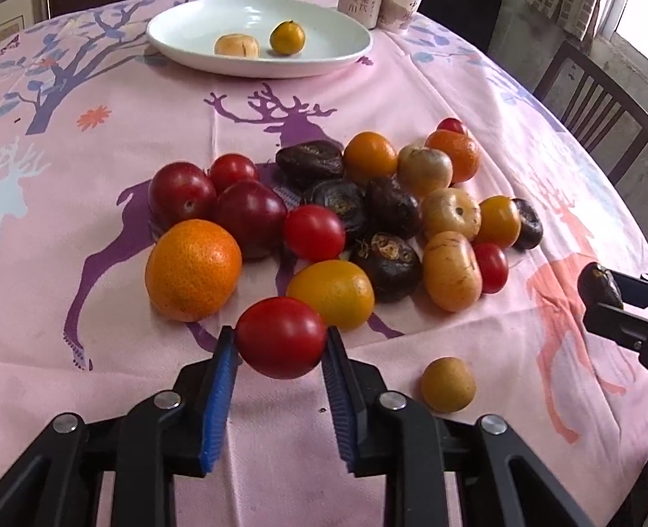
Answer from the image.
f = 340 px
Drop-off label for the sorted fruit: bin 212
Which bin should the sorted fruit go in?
The sorted fruit should go in bin 212.

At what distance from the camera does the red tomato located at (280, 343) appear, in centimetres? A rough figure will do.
11 cm

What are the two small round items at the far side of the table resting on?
A white plate

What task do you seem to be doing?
I seem to be picking up fruit and tomatoes from the table, perhaps to sort them or put them on the plate.

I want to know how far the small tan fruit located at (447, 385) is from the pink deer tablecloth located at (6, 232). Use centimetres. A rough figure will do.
27 cm

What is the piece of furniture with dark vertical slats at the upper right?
Chair

